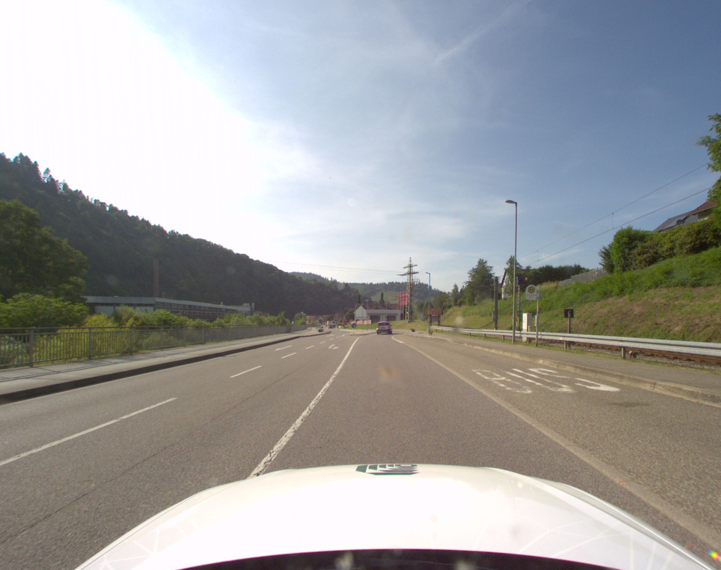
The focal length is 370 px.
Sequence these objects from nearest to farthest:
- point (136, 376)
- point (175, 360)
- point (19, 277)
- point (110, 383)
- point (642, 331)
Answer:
point (110, 383) < point (136, 376) < point (175, 360) < point (642, 331) < point (19, 277)

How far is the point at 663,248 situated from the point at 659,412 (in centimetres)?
3613

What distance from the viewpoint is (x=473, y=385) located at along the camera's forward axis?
843 cm

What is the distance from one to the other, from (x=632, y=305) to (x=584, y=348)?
15.7m

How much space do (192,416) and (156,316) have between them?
78.6 metres

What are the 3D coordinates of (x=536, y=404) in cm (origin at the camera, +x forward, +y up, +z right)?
(629, -209, 313)

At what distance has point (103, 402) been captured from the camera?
769 centimetres

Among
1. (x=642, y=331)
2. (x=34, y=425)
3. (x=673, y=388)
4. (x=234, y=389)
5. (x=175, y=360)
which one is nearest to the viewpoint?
(x=34, y=425)

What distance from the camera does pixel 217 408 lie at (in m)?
6.83

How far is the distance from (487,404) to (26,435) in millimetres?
7160

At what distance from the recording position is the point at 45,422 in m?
6.21

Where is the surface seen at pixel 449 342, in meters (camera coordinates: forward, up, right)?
(24.63, -3.85, 6.07)

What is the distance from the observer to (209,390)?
343 inches

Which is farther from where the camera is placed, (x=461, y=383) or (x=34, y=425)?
(x=461, y=383)

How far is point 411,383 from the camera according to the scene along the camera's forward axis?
889cm

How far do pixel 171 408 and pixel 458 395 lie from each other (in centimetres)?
545

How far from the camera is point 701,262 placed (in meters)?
25.7

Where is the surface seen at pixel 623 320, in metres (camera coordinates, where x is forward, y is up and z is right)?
(26.64, -2.60, 19.65)

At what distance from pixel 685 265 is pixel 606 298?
752 centimetres

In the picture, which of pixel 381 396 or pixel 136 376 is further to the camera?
pixel 136 376

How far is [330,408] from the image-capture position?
6580mm

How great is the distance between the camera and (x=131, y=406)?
23.5ft

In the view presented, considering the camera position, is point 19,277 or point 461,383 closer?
point 461,383
